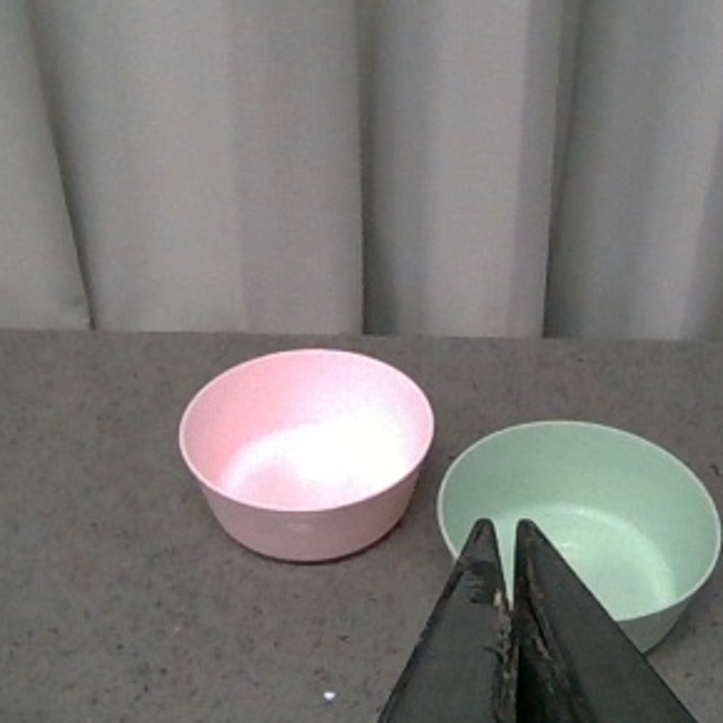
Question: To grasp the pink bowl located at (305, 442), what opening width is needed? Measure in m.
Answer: 0.114 m

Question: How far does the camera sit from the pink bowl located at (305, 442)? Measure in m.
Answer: 0.520 m

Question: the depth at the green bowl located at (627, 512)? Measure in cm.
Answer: 46.4 cm

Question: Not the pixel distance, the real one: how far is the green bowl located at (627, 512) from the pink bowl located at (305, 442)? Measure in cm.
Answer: 16.7 cm

